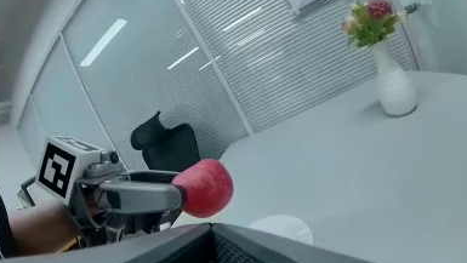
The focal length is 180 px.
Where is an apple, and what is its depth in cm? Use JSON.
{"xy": [208, 188], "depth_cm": 20.1}
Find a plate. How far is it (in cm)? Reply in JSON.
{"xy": [282, 229], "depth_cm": 30.8}
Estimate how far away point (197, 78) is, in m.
1.144
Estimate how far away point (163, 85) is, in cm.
122.9
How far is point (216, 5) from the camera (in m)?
0.966
